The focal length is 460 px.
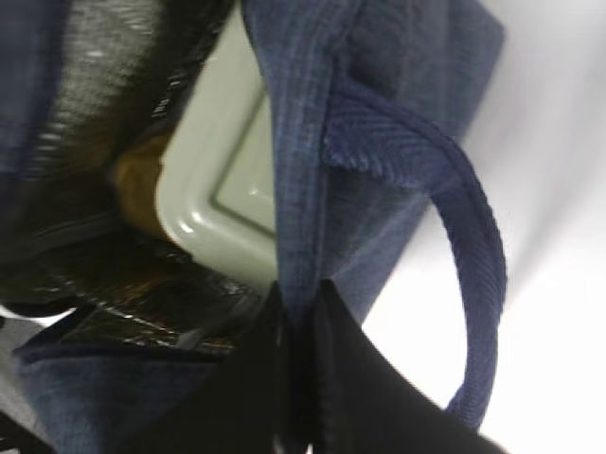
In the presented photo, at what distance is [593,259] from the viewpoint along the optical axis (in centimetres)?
23.4

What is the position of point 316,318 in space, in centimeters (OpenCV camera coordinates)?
(0.2, 2.2, 9.6)

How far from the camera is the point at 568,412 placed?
239 mm

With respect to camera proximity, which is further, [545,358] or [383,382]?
[545,358]

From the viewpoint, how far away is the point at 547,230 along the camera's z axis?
0.24m

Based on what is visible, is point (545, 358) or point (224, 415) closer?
point (224, 415)

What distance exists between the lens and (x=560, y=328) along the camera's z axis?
0.24 m

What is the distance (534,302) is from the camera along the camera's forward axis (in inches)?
9.65

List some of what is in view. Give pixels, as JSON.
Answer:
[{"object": "loop handle", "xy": [473, 237]}]

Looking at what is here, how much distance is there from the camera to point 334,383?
0.242 feet

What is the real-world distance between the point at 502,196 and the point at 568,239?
1.50 inches

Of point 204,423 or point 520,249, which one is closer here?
point 204,423

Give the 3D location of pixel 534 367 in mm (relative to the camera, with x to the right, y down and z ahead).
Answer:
(120, 83, 245)

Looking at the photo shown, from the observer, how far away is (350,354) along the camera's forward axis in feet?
0.27

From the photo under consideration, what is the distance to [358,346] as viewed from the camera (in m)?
0.09

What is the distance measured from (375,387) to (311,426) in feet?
0.12

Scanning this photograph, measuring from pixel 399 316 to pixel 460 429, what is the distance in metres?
0.22
